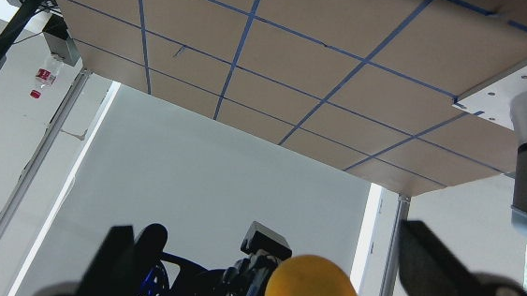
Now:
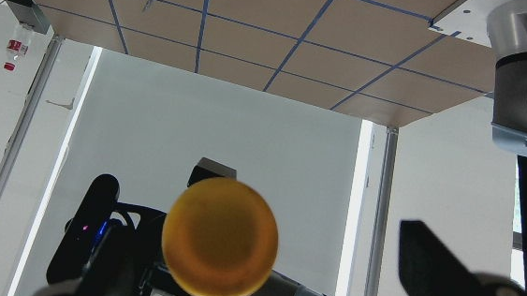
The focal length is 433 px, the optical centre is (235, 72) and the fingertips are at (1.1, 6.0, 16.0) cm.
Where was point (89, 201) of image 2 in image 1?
[140, 248]
